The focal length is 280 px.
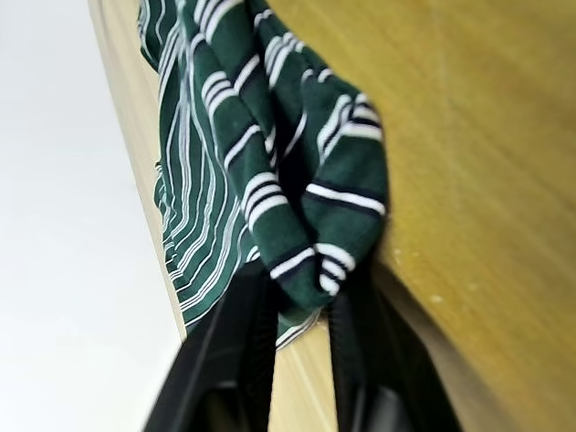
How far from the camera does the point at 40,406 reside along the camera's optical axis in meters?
0.611

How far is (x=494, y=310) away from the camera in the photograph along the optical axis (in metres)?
0.060

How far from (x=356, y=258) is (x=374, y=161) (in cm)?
2.4

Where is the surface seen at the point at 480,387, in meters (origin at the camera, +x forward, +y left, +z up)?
(0.064, -0.048, -0.042)

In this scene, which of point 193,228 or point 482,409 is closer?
point 482,409

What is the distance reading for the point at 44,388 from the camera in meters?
0.632

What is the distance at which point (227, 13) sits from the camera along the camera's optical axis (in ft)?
0.292

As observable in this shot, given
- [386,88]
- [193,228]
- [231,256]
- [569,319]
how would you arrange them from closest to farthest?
[569,319], [386,88], [231,256], [193,228]

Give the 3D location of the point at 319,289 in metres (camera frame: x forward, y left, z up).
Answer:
(0.071, -0.008, -0.019)

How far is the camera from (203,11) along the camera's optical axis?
9.5cm

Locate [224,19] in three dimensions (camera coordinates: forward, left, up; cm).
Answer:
(9.0, 2.0, 6.0)

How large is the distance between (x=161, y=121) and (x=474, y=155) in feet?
0.744

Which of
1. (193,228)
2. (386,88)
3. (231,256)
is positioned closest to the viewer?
(386,88)

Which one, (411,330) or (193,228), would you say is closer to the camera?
(411,330)

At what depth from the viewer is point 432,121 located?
6.6 centimetres

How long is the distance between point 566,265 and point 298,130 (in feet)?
0.221

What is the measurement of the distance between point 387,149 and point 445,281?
0.036m

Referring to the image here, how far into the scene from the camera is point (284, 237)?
0.073m

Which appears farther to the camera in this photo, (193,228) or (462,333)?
(193,228)

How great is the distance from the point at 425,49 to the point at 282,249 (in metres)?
0.058

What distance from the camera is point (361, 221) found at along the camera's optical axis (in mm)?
67

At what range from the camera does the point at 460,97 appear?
61mm
